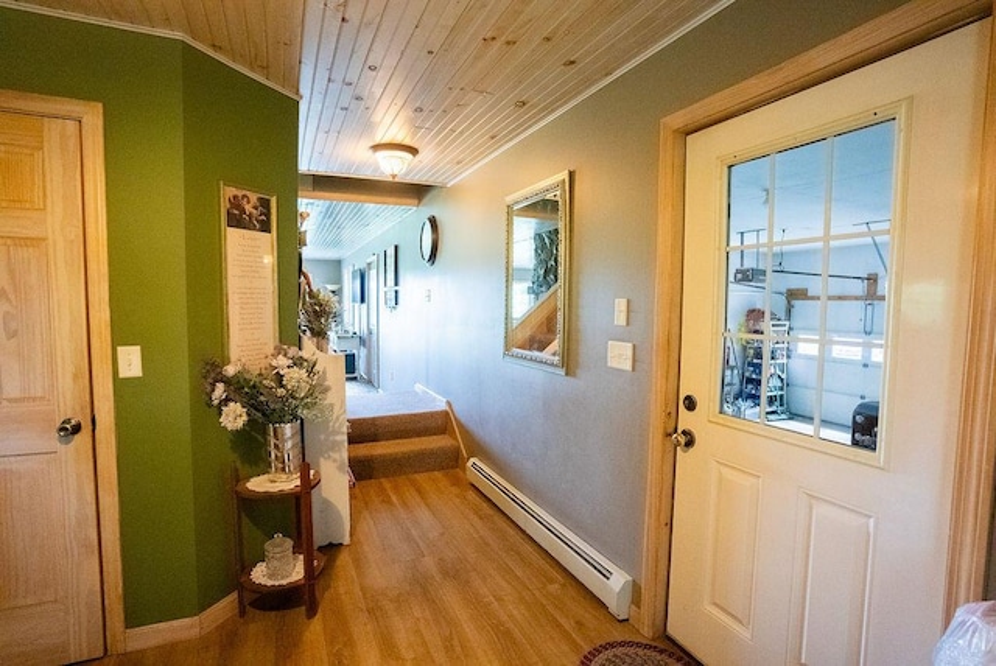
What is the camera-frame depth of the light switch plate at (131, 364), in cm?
177.6
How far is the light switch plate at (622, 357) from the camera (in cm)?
209.6
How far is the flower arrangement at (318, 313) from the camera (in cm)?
301.6
